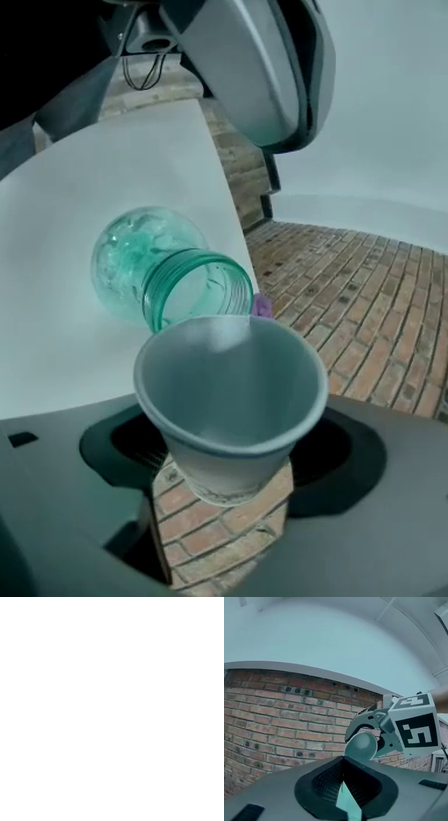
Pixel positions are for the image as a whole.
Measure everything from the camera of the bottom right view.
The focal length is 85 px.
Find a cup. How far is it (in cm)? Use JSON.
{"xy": [360, 745], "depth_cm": 18.1}
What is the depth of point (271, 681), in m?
0.481
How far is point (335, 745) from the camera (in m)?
0.549
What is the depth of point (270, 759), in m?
0.396
